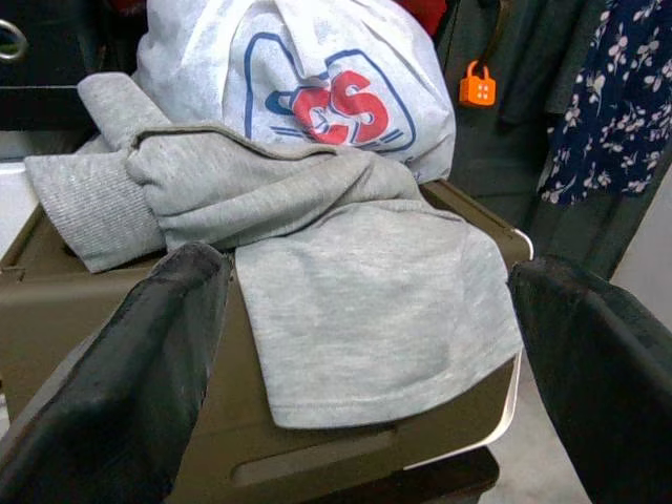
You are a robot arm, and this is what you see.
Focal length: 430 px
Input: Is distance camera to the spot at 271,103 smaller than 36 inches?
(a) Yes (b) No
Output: a
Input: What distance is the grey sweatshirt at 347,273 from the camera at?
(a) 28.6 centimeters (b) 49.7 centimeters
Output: a
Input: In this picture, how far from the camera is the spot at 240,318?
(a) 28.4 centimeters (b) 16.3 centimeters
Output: a
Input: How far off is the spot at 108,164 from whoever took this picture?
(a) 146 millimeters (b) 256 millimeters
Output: b
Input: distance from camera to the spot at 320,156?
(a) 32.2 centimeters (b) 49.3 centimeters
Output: a
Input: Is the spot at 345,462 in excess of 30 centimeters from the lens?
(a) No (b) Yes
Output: b
